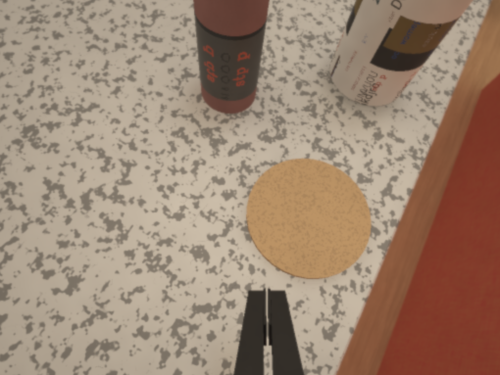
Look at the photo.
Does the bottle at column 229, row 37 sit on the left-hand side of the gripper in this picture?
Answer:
yes
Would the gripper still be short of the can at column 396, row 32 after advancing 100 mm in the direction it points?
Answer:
yes
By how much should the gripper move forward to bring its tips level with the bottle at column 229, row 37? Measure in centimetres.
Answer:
11.3 cm
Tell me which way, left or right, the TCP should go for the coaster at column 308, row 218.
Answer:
right
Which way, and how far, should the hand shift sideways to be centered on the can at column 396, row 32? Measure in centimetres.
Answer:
8.2 cm right
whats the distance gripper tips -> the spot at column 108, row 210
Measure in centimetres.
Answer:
13.0 cm
